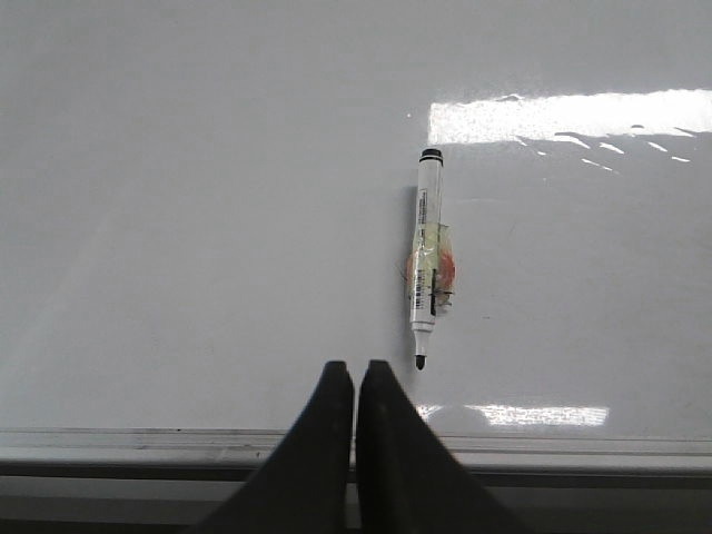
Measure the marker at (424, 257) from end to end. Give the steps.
Actual size ≈ 13.8 cm
Edges: (421, 368), (428, 149)
Size in the image = √((428 - 421)² + (368 - 149)²) = 219 px
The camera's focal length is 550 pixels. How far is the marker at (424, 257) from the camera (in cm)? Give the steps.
Distance from the camera = focal length · actual size / size in the image = 550 · 13.8 / 219 = 34.7 cm
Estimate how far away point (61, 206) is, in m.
0.372
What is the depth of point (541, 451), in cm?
31.1
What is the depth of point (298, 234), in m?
0.360
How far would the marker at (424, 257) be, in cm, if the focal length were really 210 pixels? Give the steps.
Distance from the camera = focal length · actual size / size in the image = 210 · 13.8 / 219 = 13.2 cm
